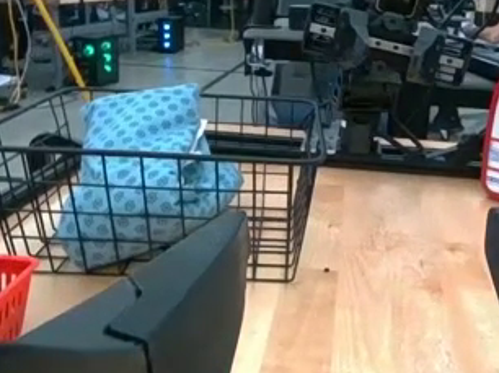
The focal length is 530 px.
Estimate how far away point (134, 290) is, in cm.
7.0
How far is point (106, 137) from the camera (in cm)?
50.9
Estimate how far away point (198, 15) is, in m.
5.667
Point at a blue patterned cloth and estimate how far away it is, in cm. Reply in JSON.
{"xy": [147, 199], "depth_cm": 43.3}
